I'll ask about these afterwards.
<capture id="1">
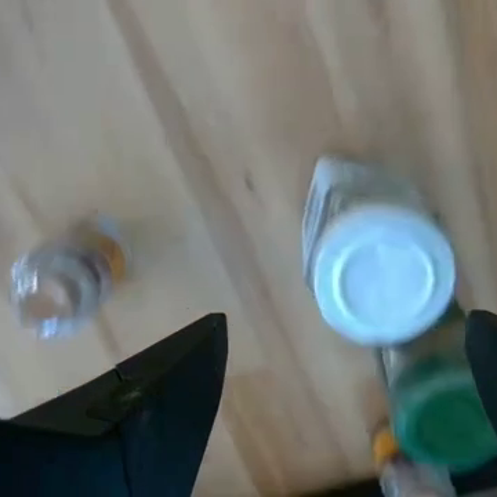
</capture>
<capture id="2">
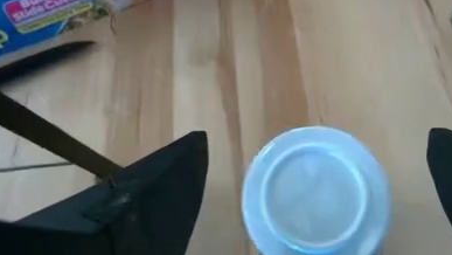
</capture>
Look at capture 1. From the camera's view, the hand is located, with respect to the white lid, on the left.
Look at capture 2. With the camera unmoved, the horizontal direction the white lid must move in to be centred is left.
